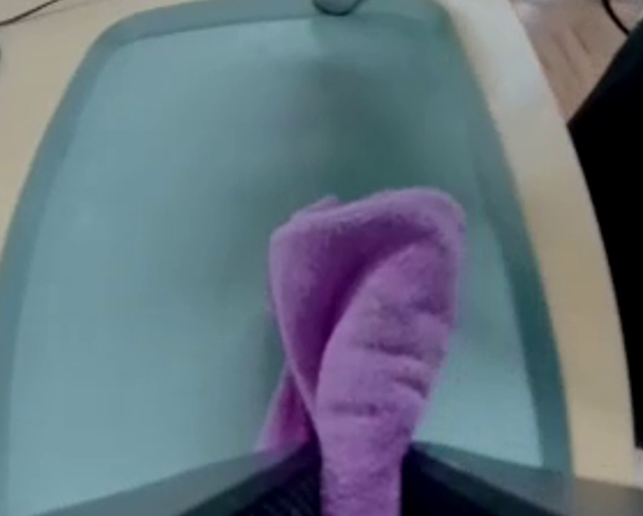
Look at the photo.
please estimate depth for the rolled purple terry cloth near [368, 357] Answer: ~10 cm.
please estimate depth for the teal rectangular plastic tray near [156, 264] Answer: ~14 cm.
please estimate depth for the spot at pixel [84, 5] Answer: ~25 cm.
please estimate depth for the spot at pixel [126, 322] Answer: ~13 cm.
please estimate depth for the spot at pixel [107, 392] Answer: ~12 cm.
